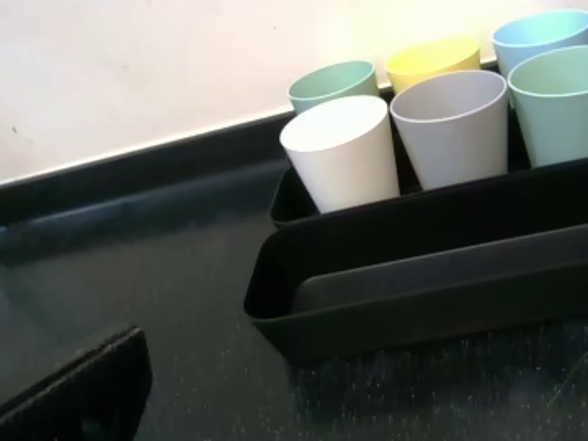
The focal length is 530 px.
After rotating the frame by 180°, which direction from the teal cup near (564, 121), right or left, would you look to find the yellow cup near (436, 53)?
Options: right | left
right

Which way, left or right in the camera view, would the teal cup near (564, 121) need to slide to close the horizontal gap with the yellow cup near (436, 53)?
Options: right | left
left

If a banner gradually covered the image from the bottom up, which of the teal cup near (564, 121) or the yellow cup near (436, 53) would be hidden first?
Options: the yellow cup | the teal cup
the teal cup

